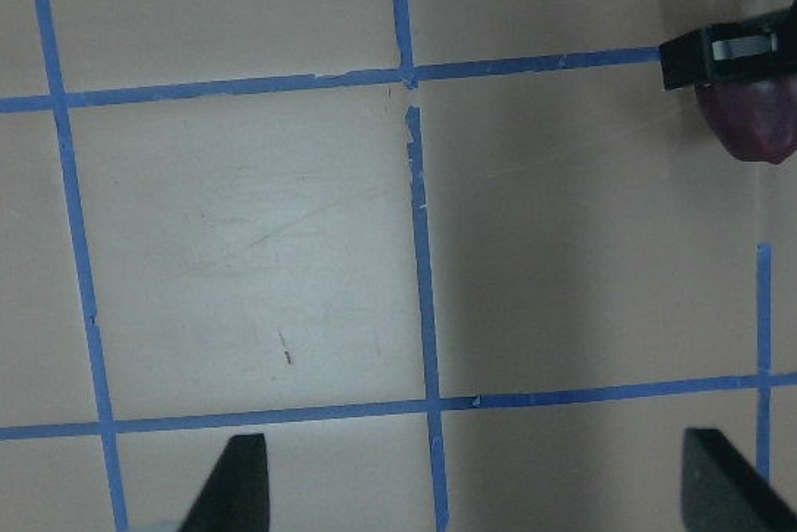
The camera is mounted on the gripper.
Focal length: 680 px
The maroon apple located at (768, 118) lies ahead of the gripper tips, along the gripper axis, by 25.5 centimeters.
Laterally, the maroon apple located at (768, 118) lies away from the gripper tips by 19.3 centimeters right.
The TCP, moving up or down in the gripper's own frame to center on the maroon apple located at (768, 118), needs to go 7.8 centimeters up.
